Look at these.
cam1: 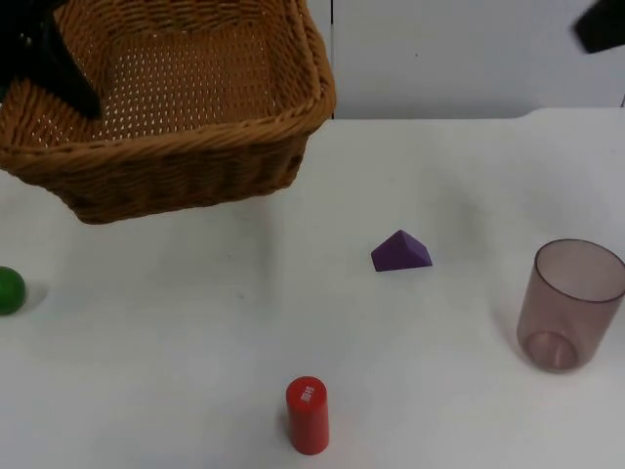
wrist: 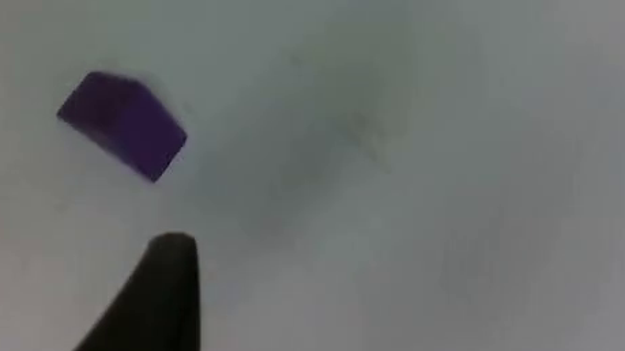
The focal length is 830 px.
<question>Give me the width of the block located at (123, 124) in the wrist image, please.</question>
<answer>3.5 centimeters</answer>
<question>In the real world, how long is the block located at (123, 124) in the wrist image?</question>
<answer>5.8 centimeters</answer>
